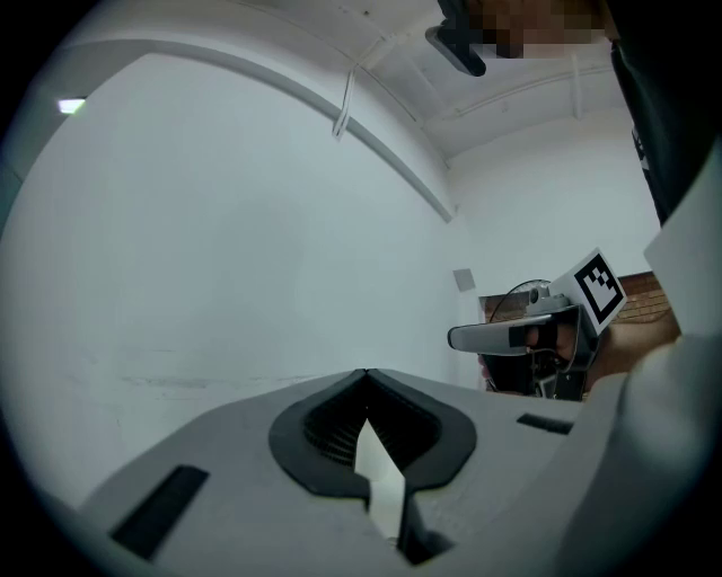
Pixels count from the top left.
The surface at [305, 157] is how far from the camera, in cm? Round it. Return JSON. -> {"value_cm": 52}
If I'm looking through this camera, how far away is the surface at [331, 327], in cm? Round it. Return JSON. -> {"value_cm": 50}
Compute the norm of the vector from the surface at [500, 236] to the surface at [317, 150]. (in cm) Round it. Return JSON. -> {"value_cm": 159}
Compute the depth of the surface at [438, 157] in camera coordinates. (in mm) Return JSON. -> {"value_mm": 1590}
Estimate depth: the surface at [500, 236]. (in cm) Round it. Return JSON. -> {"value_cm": 126}
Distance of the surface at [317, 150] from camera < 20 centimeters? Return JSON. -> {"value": false}
